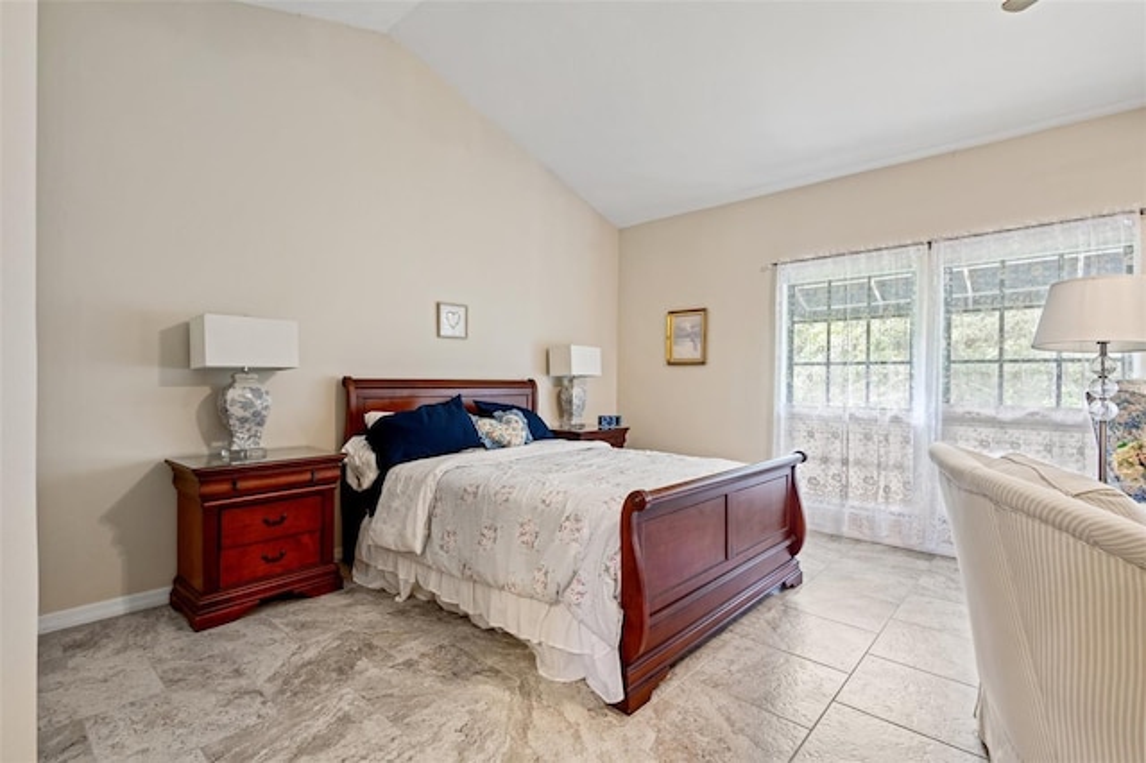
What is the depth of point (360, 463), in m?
3.221
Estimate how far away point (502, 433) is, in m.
3.648
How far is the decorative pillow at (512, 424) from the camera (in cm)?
385.0
